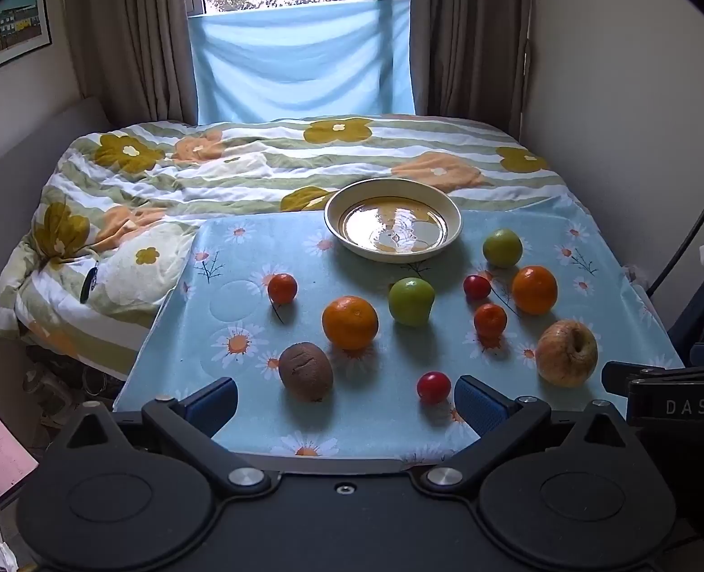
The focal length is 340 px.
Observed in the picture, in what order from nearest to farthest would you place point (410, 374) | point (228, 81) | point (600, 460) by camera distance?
point (600, 460), point (410, 374), point (228, 81)

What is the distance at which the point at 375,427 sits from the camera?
0.974 ft

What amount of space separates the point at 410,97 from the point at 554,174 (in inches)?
36.99

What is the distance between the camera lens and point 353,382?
33.2 cm

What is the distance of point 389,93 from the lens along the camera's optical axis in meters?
1.56

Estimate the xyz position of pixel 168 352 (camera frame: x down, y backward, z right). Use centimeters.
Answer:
(7.6, -34.6, -21.4)

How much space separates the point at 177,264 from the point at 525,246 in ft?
2.48

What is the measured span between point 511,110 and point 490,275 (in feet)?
4.60

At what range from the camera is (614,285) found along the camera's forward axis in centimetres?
41.1

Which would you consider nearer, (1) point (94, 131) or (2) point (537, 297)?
(2) point (537, 297)

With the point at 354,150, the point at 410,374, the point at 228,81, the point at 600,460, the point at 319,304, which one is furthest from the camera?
the point at 228,81

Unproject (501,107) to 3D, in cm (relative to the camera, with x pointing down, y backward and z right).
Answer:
(-90.8, -140.7, 75.3)

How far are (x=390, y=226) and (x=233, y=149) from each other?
950mm

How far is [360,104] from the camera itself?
158.3 centimetres

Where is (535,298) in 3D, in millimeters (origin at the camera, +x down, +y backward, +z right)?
(12, -359, 218)

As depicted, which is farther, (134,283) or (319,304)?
(134,283)

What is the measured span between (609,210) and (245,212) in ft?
3.92

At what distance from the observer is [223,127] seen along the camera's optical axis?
1279 mm

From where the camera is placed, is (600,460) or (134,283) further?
(134,283)

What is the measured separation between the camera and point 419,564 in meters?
0.04

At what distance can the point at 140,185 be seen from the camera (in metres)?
1.01

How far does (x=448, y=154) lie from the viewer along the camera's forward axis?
1.07 m

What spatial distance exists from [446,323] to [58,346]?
1.00 metres
